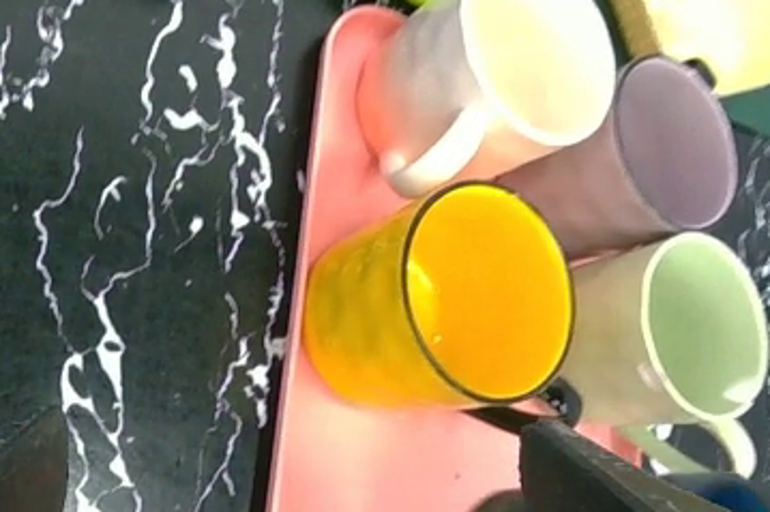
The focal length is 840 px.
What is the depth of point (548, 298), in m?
0.344
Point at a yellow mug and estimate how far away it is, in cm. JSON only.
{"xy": [438, 307], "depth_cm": 39.4}
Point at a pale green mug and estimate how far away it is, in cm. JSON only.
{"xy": [672, 337], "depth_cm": 42.2}
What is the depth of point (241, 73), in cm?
38.6
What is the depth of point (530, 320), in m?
0.350
